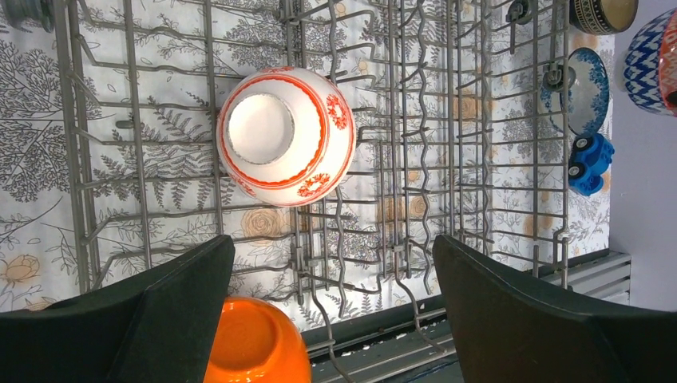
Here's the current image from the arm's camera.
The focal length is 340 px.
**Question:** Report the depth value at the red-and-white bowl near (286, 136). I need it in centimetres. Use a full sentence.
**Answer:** From where the picture was taken, the red-and-white bowl near (286, 136) is about 22.4 centimetres away.

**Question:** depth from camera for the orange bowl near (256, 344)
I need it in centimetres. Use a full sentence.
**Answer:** From the lens, the orange bowl near (256, 344) is about 22.4 centimetres away.

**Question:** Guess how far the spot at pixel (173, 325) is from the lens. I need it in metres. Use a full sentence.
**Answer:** Measured from the camera, the spot at pixel (173, 325) is 0.094 metres away.

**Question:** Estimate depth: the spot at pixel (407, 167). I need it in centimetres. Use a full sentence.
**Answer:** The spot at pixel (407, 167) appears at a camera distance of 38.2 centimetres.

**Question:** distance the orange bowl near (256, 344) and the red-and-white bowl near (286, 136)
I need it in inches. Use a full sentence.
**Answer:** The distance of the orange bowl near (256, 344) from the red-and-white bowl near (286, 136) is about 5.4 inches.

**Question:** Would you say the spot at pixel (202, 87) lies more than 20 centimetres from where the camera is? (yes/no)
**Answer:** yes

